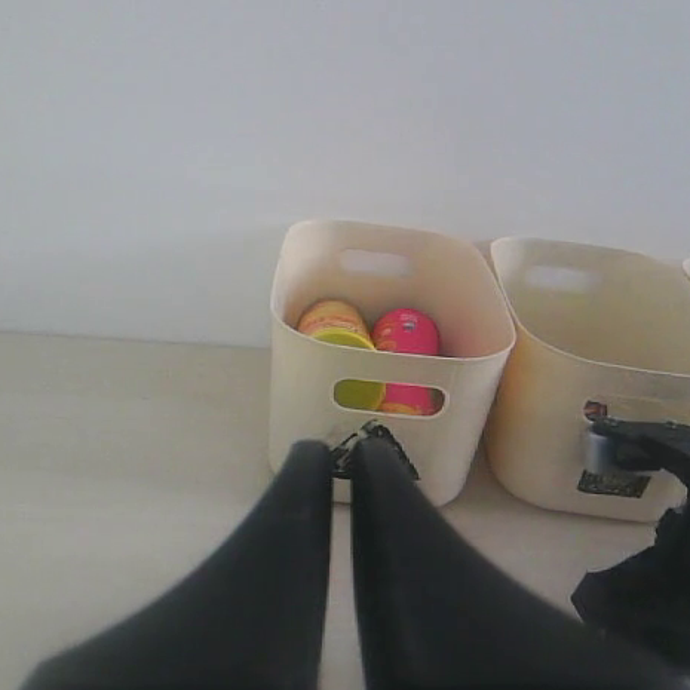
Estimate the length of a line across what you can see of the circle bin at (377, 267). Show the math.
True size ~ 15.9 cm
Edge pixels: (271, 334), (498, 381)
Size in the image = sqrt((498 - 271)**2 + (381 - 334)**2) = 232 px
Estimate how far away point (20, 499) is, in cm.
51.8
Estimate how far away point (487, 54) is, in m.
0.616
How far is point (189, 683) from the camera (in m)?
0.052
